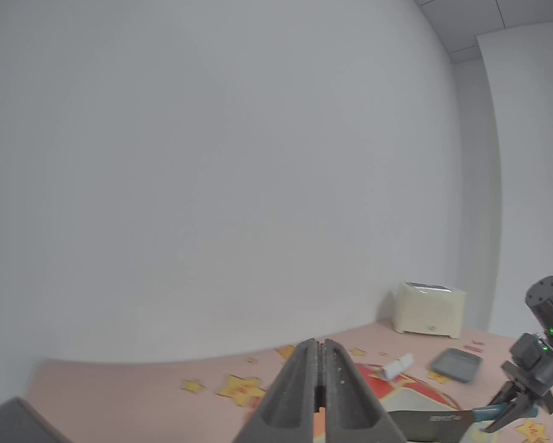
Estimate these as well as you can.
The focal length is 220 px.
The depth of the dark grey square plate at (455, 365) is 35.8 cm.
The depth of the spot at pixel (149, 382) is 29.5 cm.
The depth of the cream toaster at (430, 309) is 56.9 cm.
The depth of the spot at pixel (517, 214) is 85.0 cm.
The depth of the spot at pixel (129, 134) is 34.5 cm.
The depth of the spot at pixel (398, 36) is 82.8 cm.
